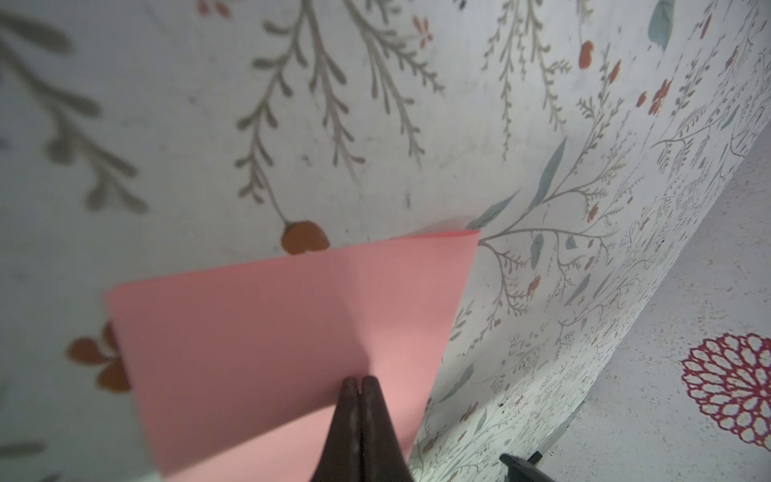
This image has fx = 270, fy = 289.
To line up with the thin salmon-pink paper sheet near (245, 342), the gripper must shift left.
